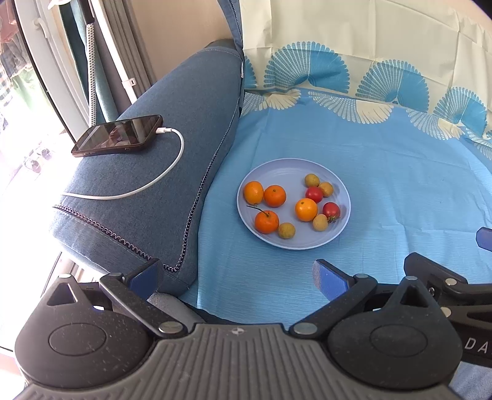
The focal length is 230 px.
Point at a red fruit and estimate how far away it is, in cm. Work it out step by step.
Pixel: (330, 209)
Endpoints: (326, 203), (337, 219)
Apparent span = sqrt((337 - 326)^2 + (219 - 203)^2) = 19 px
True span ≈ 3.2 cm
Depth = focal length * true span / apparent span = 230 * 3.2 / 19 = 38.7 cm
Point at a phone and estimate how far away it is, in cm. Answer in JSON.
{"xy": [125, 135], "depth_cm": 29.9}
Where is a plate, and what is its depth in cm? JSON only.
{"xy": [287, 172], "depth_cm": 43.7}
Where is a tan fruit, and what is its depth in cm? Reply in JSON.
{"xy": [320, 222], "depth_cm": 35.2}
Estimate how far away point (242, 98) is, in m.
0.624
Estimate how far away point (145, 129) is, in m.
0.302
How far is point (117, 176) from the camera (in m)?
0.271
